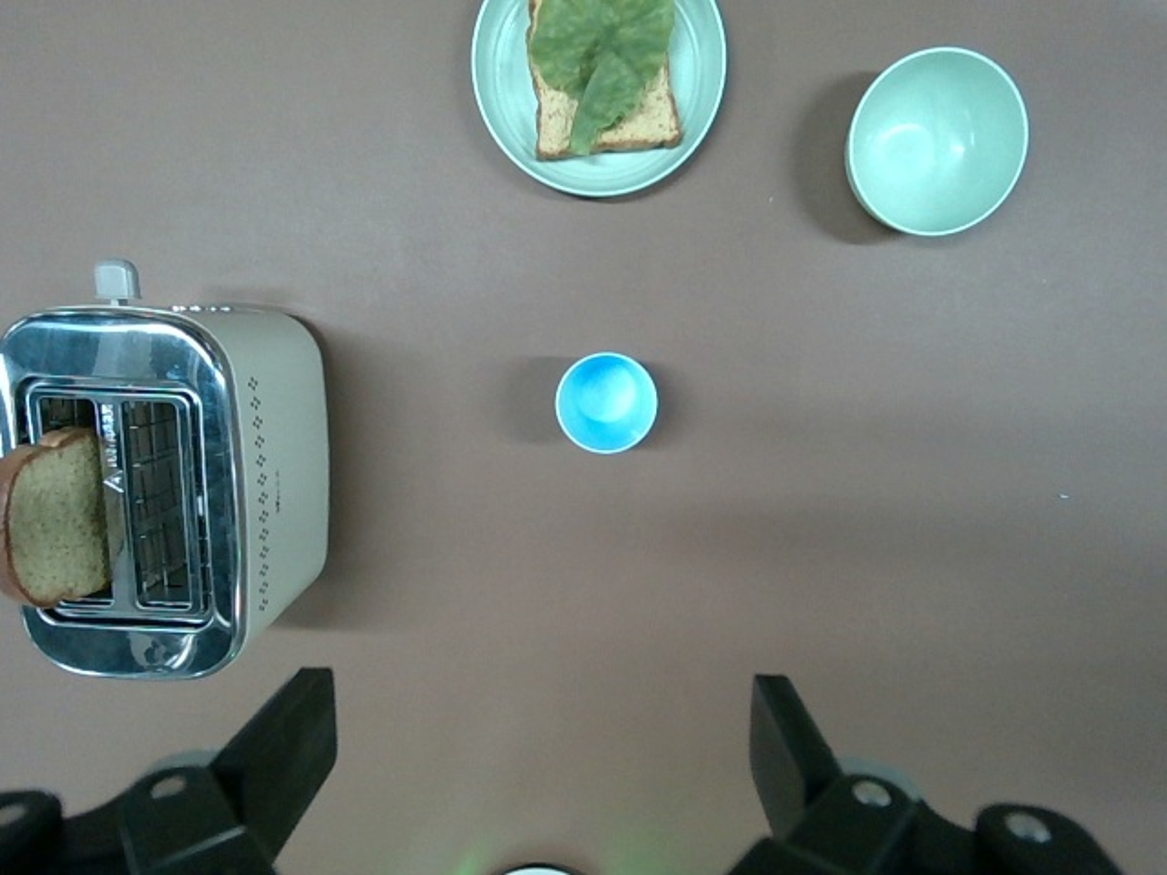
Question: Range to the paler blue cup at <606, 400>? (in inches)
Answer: Maybe 24 in.

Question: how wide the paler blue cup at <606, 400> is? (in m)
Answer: About 0.08 m, judging by the image.

